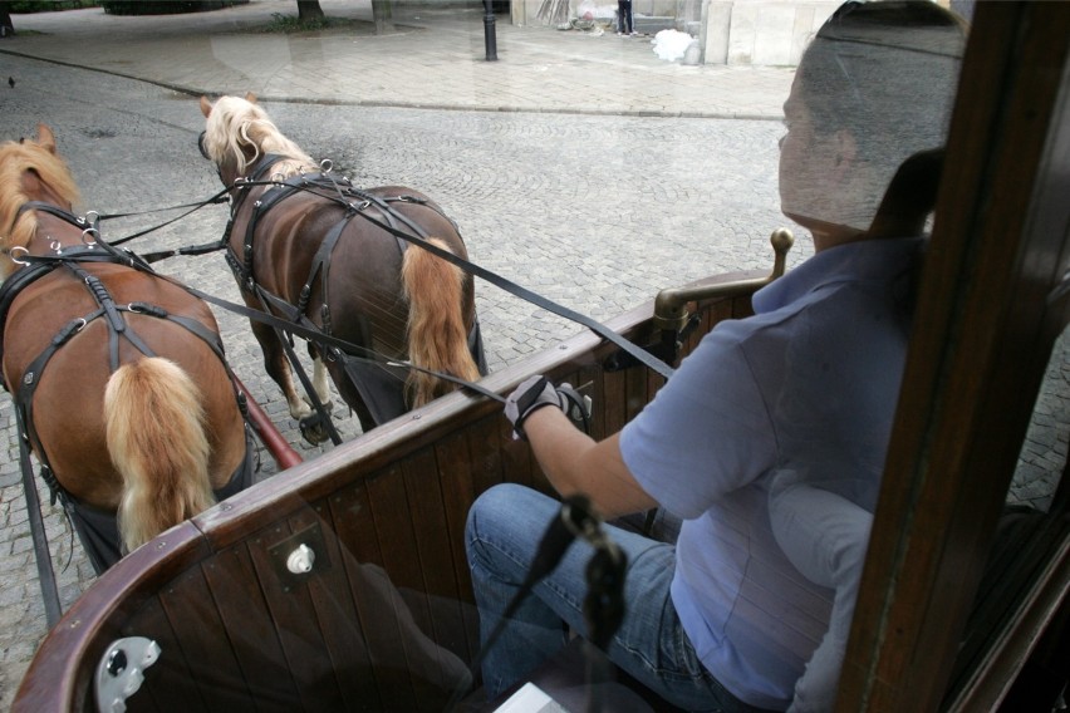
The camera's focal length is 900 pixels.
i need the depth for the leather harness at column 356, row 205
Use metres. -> 3.4 metres
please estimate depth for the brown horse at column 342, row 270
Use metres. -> 3.3 metres
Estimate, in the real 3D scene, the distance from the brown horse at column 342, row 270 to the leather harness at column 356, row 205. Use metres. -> 0.3 metres
